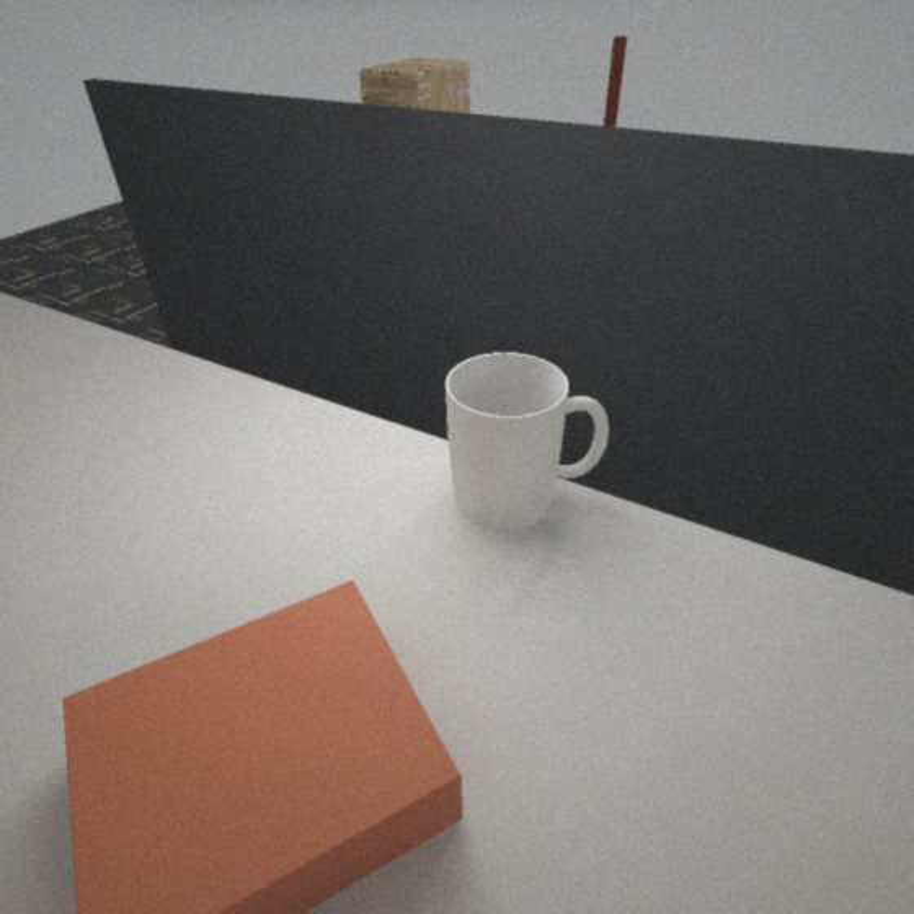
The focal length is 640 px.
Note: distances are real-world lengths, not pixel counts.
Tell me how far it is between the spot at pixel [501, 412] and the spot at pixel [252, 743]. 30.3 centimeters.
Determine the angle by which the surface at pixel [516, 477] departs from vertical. 2°.
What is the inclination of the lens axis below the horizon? 38°.
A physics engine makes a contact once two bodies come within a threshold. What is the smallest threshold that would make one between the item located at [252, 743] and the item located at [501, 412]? 11.8 centimeters.
